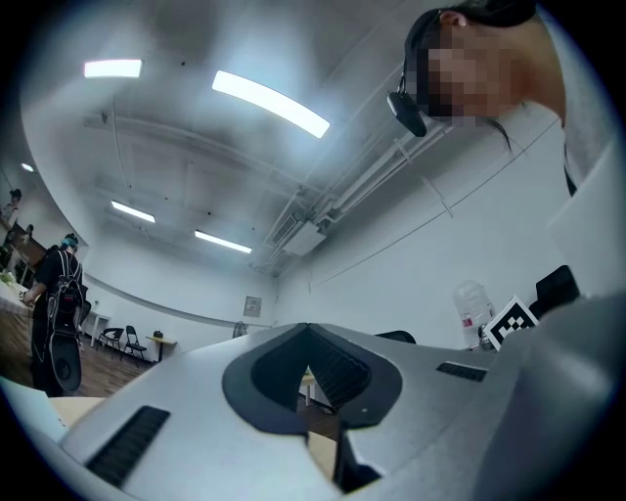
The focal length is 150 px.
How much more remote from the camera is the spot at pixel column 275, row 262 than the spot at pixel column 416, row 213?
Answer:
From the viewpoint, the spot at pixel column 275, row 262 is farther than the spot at pixel column 416, row 213 by approximately 2.76 meters.
distance camera the spot at pixel column 323, row 220
Answer:
In camera coordinates, the spot at pixel column 323, row 220 has a depth of 2.64 meters.
Please tell me the depth of the spot at pixel column 176, row 205 as seen from the camera.
Answer:
In this image, the depth of the spot at pixel column 176, row 205 is roughly 2.57 meters.
Estimate, in the real 3D scene, the distance from the spot at pixel column 213, row 253 to the spot at pixel column 323, row 220.
Answer:
The real-world distance between the spot at pixel column 213, row 253 and the spot at pixel column 323, row 220 is approximately 3.39 meters.
If I'm looking through this camera, how far away is the spot at pixel column 213, row 253?
Answer:
The spot at pixel column 213, row 253 appears at a camera distance of 3.87 meters.
Looking at this photo, what's the depth of the spot at pixel column 368, row 159?
Answer:
Measured from the camera, the spot at pixel column 368, row 159 is 2.18 meters away.
